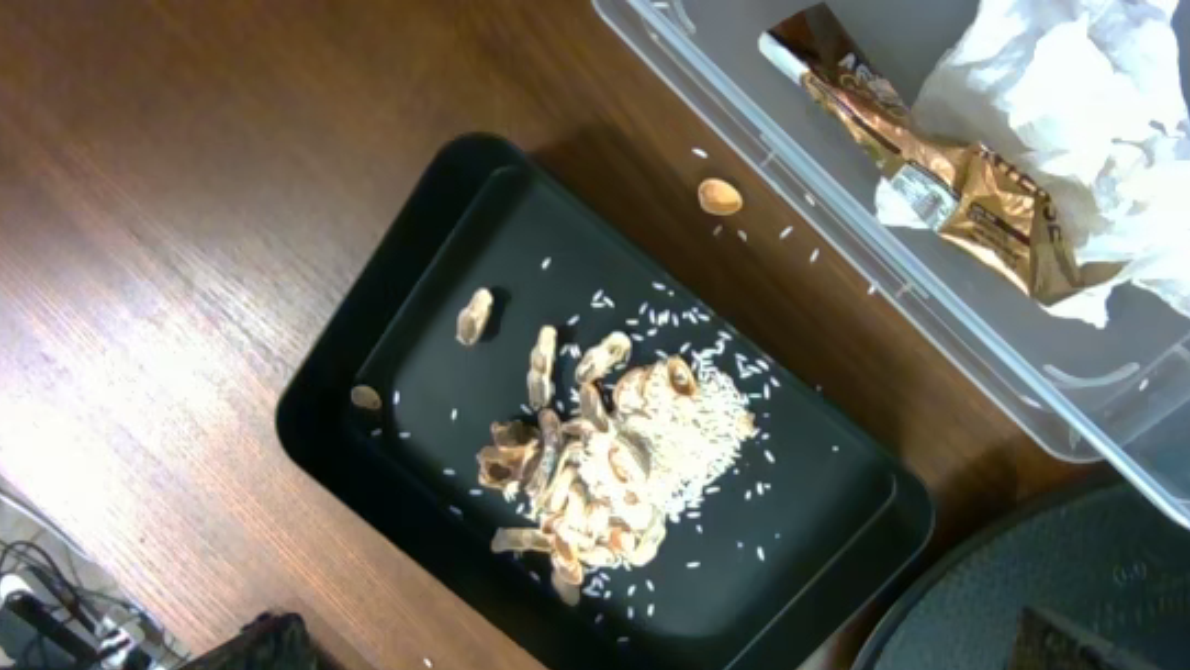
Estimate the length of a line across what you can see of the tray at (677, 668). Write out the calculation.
Actual size ≈ 27.4 cm
Opposite edges: (365, 273), (820, 643)
Apparent size = √((820 - 365)² + (643 - 273)²) = 586 px
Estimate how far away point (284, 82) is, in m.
0.351
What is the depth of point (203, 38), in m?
0.352
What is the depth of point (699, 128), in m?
0.327
